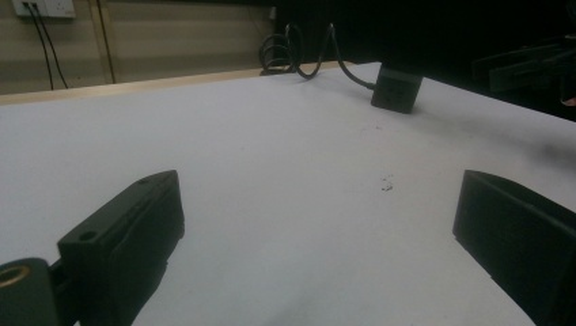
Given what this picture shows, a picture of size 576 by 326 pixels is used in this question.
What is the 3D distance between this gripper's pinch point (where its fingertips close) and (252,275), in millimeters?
86

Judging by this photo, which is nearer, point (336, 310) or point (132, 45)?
point (336, 310)

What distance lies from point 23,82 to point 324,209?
55.60 inches

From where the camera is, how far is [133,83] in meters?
0.443

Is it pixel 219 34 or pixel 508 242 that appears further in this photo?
pixel 219 34

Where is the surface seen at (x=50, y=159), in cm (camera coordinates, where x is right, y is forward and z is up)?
(-19.0, 23.4, 0.3)

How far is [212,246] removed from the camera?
0.184m

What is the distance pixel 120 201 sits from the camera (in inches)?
2.83

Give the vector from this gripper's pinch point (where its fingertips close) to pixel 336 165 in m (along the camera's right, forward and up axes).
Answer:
(0.037, 0.171, 0.006)

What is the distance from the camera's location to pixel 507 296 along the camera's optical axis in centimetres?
18.2

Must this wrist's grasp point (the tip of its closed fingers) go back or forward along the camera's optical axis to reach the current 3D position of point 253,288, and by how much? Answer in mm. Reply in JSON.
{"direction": "forward", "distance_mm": 50}

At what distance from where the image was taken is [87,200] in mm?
202

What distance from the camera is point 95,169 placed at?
0.761ft

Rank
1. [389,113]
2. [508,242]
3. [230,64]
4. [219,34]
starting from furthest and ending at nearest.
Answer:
[230,64] > [219,34] > [389,113] > [508,242]

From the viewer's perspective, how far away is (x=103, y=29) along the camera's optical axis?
1221mm

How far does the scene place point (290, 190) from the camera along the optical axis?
24.1cm

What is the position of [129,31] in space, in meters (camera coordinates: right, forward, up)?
(-0.699, 1.292, 0.580)

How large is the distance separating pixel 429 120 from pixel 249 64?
62.23 inches

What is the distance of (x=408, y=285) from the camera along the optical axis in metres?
0.178

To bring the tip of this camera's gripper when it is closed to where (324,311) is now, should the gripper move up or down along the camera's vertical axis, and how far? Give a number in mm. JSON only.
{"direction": "down", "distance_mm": 72}

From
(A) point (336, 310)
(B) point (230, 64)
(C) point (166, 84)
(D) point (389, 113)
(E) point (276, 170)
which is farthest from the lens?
(B) point (230, 64)

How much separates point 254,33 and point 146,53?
25.17 inches

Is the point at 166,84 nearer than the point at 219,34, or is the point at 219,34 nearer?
the point at 166,84

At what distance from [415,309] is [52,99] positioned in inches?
17.50

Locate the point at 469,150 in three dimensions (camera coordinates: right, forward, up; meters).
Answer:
(0.216, 0.350, 0.016)

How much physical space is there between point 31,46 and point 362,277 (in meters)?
1.443

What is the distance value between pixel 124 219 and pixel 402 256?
0.181 meters
